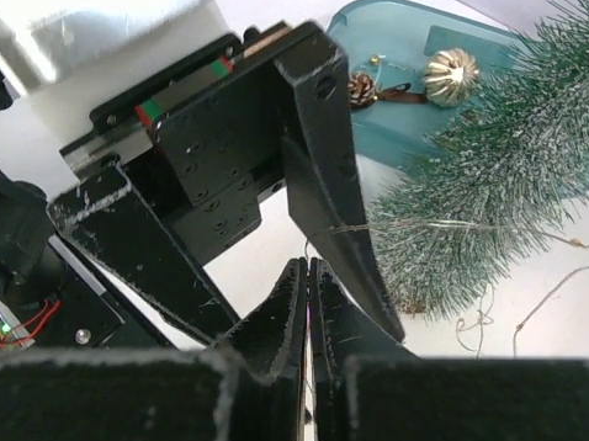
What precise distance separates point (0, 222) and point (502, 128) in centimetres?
38.9

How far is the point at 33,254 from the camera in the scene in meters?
0.420

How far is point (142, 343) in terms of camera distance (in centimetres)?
48.5

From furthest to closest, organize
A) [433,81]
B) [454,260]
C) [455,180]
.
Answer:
[433,81] → [454,260] → [455,180]

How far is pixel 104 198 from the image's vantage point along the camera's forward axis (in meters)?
0.127

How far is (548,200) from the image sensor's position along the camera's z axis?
12.22 inches

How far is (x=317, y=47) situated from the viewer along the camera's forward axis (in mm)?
145

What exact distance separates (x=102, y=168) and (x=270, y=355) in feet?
0.286

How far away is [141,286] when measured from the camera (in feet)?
0.487

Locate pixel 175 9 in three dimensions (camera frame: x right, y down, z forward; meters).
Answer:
(-0.024, -0.042, 0.097)

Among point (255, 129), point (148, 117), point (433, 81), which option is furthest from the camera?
point (433, 81)

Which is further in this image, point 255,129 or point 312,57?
point 255,129

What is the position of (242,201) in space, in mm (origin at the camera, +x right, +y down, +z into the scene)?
(-21, -8, 195)

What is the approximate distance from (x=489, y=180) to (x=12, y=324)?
467 millimetres

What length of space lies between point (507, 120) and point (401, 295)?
21.1 cm

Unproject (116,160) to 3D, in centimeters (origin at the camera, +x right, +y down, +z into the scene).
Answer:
(-4.8, -1.6, 13.2)

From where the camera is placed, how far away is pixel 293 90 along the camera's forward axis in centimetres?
14.1

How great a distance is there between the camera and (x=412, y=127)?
2.118ft

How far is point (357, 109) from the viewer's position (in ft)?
2.138

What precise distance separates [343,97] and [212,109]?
0.042 metres

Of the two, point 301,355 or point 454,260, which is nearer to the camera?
point 301,355

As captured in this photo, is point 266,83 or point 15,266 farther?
point 15,266

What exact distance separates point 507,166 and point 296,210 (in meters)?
0.167
